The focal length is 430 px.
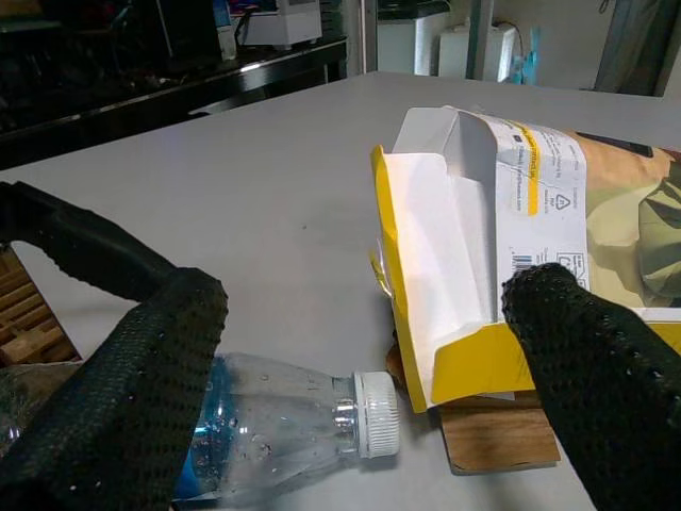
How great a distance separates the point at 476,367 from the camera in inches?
5.76

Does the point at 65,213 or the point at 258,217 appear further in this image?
the point at 258,217

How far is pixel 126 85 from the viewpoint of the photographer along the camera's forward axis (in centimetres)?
92.7

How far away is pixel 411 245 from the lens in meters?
0.153

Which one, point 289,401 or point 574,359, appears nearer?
point 574,359

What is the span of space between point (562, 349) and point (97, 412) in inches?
2.99

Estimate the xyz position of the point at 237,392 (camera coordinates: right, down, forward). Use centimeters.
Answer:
(-3.5, 4.8, 14.4)

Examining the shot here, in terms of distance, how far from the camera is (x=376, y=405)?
0.472 ft

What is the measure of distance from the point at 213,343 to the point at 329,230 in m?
0.219

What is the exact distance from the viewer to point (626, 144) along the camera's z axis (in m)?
0.164

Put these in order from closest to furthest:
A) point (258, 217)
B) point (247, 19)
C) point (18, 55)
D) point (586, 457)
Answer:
point (586, 457), point (258, 217), point (18, 55), point (247, 19)

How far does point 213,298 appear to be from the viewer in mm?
92

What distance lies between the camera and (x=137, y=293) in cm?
14.2

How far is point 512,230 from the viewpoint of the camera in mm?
149

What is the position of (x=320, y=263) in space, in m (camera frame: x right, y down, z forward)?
(-0.012, 0.008, 0.272)

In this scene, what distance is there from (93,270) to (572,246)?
6.47 inches

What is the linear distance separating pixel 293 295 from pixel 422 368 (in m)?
0.120

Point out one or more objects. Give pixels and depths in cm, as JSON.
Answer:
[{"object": "carton", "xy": [479, 266], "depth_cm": 15.2}]
